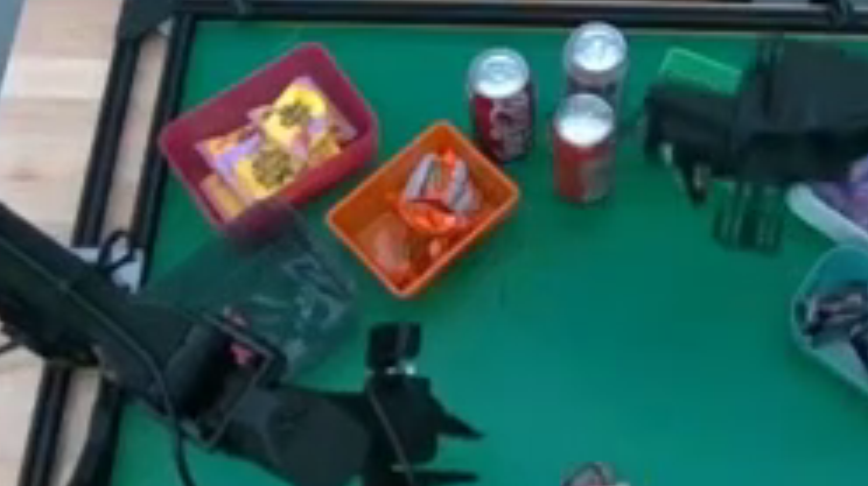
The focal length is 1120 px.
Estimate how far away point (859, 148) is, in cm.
73.3
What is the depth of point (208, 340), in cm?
73.3
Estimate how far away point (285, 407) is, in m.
0.690
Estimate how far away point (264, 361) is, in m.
0.742
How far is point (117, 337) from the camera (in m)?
0.713
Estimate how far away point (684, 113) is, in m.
0.794
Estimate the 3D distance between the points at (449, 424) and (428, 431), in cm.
9.0
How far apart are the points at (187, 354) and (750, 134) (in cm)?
40.7
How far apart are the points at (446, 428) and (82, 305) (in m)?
0.287
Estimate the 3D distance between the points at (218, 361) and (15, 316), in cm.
26.0
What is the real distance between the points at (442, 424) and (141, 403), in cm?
22.8
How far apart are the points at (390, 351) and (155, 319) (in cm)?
17.9
